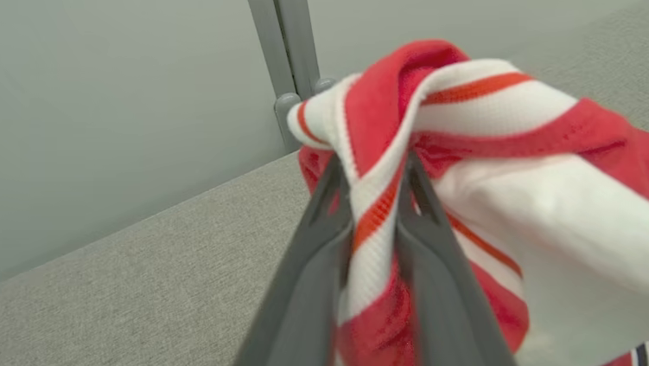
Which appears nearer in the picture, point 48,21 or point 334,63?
point 48,21

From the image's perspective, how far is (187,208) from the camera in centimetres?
34.3

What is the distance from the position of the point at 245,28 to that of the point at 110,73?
168mm

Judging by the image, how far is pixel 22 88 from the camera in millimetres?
471

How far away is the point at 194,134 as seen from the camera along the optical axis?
0.60m

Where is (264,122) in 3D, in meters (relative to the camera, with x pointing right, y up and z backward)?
(-0.090, 0.092, -0.645)

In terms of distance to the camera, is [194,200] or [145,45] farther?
[145,45]

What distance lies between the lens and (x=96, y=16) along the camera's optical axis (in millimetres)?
455

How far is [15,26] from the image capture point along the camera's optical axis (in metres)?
0.43

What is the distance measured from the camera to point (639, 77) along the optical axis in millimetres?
362

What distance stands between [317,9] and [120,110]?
285 mm

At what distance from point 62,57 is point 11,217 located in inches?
9.07

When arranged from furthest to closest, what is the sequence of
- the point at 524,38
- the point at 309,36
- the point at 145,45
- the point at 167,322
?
the point at 524,38
the point at 309,36
the point at 145,45
the point at 167,322

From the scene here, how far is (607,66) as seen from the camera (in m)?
0.38

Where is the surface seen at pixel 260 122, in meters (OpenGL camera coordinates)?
(-0.095, 0.092, -0.642)

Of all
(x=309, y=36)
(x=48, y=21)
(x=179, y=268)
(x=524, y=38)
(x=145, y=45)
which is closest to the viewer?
(x=179, y=268)

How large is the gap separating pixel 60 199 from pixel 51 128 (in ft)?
0.36

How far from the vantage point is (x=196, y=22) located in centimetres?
50.4

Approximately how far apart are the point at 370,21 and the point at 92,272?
1.593 ft

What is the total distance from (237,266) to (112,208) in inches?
16.15

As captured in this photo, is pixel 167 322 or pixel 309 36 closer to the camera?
pixel 167 322

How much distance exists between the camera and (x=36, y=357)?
0.892 ft

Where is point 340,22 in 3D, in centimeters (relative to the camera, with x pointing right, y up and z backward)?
(2.3, 23.2, -59.3)
